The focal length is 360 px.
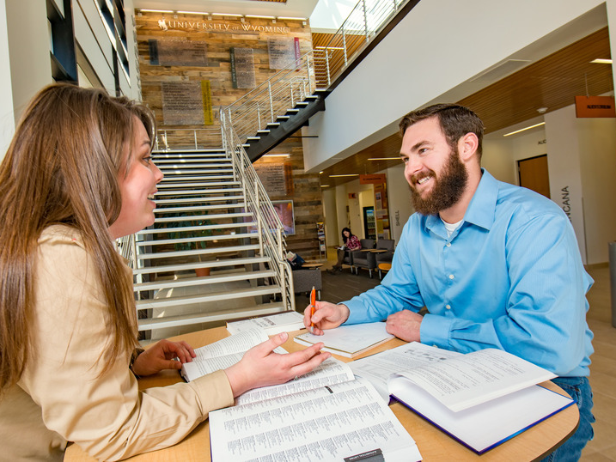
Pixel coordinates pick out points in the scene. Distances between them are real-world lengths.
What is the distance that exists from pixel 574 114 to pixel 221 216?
6976mm

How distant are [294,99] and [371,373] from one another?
31.4ft

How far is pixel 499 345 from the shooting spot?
105 centimetres

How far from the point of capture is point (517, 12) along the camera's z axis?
351 cm

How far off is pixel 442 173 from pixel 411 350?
69 cm

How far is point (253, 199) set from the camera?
5.52m

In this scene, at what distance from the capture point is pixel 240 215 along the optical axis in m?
5.72

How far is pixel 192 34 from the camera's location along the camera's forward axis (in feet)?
32.6

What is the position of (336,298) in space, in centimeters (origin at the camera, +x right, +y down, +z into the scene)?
(47, 115, 624)

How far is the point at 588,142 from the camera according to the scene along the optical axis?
7474mm

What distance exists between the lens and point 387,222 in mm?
12645

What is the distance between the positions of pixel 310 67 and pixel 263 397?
9494mm

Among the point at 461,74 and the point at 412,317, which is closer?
the point at 412,317

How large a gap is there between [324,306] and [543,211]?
76 cm

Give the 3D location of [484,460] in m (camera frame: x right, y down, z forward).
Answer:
(0.29, 0.38, 0.62)

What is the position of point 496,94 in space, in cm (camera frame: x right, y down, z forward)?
(278, -202, 554)

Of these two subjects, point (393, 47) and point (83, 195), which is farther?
point (393, 47)

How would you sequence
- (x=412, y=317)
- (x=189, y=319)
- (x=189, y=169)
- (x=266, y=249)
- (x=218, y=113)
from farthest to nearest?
1. (x=218, y=113)
2. (x=189, y=169)
3. (x=266, y=249)
4. (x=189, y=319)
5. (x=412, y=317)

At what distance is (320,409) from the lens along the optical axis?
0.71 meters

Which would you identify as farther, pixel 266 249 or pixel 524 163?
pixel 524 163

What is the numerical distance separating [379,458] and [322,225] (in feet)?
34.7

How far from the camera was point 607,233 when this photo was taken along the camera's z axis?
7.64m

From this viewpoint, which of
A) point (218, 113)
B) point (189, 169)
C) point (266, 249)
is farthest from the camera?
point (218, 113)
